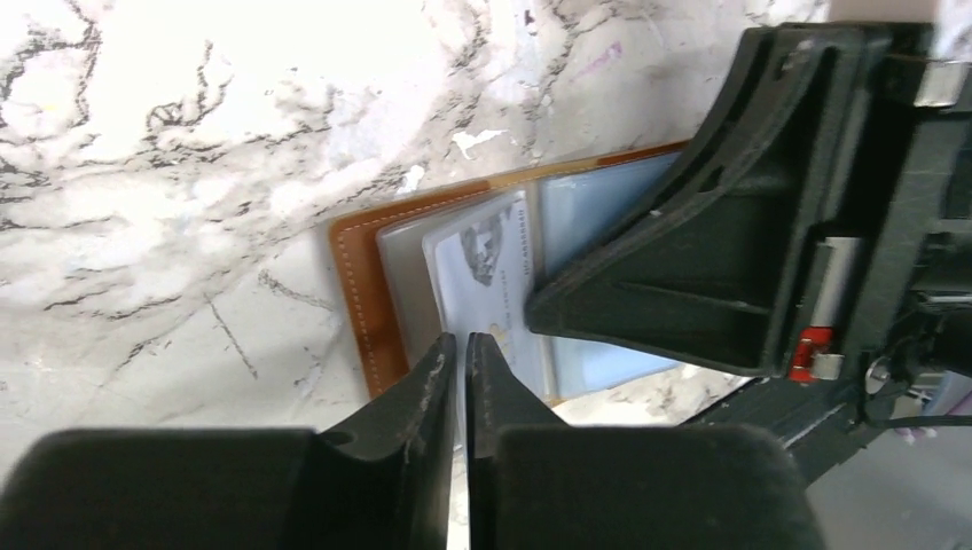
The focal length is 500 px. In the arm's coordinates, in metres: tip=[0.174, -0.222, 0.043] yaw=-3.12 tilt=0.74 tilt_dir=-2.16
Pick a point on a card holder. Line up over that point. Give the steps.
Card holder: pixel (352, 232)
Going straight down, the gripper lands at: (435, 317)
Error right in the image ≈ -0.024 m
Error up in the image ≈ 0.031 m
Image right, in the arm's axes = (cos(yaw), sin(yaw)) = (cos(-3.12), sin(-3.12)) = (-1.000, -0.022)
Image up, in the arm's axes = (-sin(yaw), cos(yaw)) = (0.022, -1.000)
Move = error right × image right + error up × image up = -0.024 × (-1.000, -0.022) + 0.031 × (0.022, -1.000) = (0.025, -0.030) m
Goal = tip + move = (0.174, -0.222) + (0.025, -0.030) = (0.199, -0.252) m
Distance to move = √(0.025² + (-0.030)²) = 0.039 m
Lined up before moving (within 0.02 m)? 0.039 ≥ 0.02, so no
